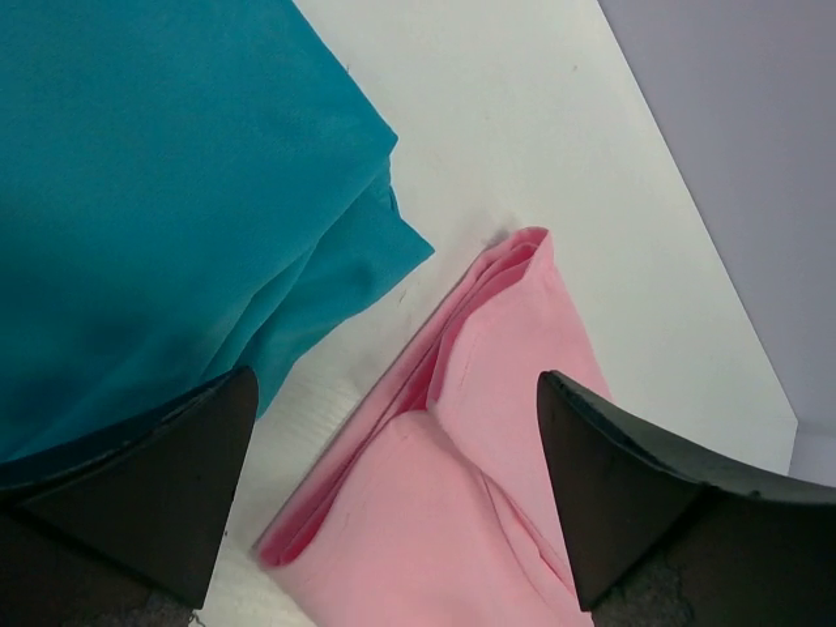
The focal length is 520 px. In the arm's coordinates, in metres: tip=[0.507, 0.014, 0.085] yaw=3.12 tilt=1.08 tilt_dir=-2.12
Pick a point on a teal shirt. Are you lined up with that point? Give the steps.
Teal shirt: pixel (199, 209)
Where the gripper would land if lowered straight down: (298, 362)
Offset right in the image ≈ -0.041 m
Offset up in the image ≈ 0.049 m
Image right, in the arm's axes = (cos(yaw), sin(yaw)) = (cos(3.12), sin(3.12)) = (-1.000, 0.022)
Image up, in the arm's axes = (-sin(yaw), cos(yaw)) = (-0.022, -1.000)
Move = offset right * image right + offset up * image up = -0.041 * (-1.000, 0.022) + 0.049 * (-0.022, -1.000) = (0.040, -0.050) m
Goal = tip + move = (0.507, 0.014) + (0.040, -0.050) = (0.547, -0.036) m
Length of the move = sqrt(0.040^2 + (-0.050)^2) = 0.064 m
Lined up (within 0.02 m)? 0.064 >= 0.02, so no
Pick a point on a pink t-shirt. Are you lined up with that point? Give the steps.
Pink t-shirt: pixel (422, 523)
Where the gripper would land if lowered straight down: (298, 362)
Offset right in the image ≈ 0.074 m
Offset up in the image ≈ -0.083 m
Image right, in the arm's axes = (cos(yaw), sin(yaw)) = (cos(3.12), sin(3.12)) = (-1.000, 0.022)
Image up, in the arm's axes = (-sin(yaw), cos(yaw)) = (-0.022, -1.000)
Move = offset right * image right + offset up * image up = 0.074 * (-1.000, 0.022) + (-0.083) * (-0.022, -1.000) = (-0.072, 0.085) m
Goal = tip + move = (0.507, 0.014) + (-0.072, 0.085) = (0.435, 0.099) m
Length of the move = sqrt((-0.072)^2 + 0.085^2) = 0.111 m
Lined up (within 0.02 m)? 0.111 >= 0.02, so no
